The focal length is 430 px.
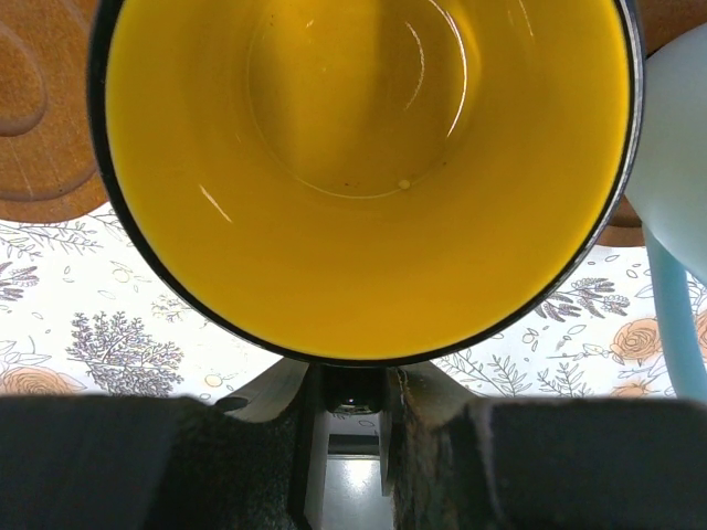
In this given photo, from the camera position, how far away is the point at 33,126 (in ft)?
0.52

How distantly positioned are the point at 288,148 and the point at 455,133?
0.05 metres

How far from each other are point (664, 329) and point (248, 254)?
0.439 feet

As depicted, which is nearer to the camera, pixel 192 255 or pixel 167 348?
pixel 192 255

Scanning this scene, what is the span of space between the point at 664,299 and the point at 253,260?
133mm

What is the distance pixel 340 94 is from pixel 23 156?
0.12 metres

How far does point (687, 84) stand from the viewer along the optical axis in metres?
0.11

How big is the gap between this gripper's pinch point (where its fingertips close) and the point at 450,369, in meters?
0.10

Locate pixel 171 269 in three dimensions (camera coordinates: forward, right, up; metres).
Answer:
(0.080, -0.035, 0.000)

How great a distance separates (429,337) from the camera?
87 mm

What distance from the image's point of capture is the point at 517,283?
85mm

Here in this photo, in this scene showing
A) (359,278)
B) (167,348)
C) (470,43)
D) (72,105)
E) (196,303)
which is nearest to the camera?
(196,303)

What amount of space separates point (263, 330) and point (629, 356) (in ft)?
0.69

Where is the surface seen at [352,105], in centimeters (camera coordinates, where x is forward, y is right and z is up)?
(13.9, -0.1, 5.3)

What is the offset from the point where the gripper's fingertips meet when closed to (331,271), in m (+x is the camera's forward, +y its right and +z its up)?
(-0.043, -0.006, 0.018)

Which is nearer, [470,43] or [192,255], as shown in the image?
[192,255]

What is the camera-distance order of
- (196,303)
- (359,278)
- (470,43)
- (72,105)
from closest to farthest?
(196,303)
(359,278)
(470,43)
(72,105)

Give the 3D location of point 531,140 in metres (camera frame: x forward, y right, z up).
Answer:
(0.097, 0.039, 0.029)

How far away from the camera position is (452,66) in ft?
0.43

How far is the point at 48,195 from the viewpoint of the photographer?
6.61 inches

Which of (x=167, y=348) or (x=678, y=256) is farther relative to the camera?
(x=167, y=348)

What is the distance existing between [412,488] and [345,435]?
19.6cm

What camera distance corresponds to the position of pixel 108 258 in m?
0.19

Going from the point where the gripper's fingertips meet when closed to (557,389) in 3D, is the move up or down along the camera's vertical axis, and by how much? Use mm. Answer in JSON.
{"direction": "down", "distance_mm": 46}

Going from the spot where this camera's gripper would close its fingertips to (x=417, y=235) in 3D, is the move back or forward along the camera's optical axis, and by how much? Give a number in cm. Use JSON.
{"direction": "back", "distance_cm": 3.6}

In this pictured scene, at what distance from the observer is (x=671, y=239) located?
0.12 meters

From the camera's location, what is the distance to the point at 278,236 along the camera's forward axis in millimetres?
112
